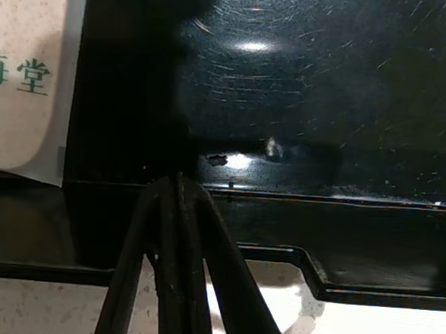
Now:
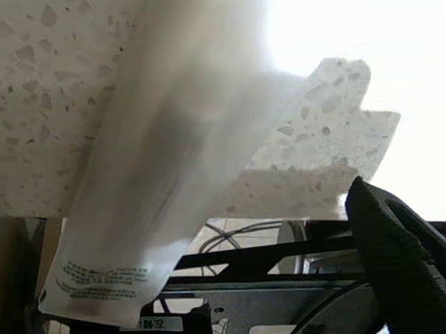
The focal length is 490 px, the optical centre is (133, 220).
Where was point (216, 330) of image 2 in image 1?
out of view
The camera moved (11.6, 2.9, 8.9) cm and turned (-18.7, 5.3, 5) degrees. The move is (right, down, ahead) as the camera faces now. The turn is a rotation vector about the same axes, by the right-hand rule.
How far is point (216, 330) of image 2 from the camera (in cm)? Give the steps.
In image 1: out of view, so can't triangulate
Depth by eye ~ 32.5 cm
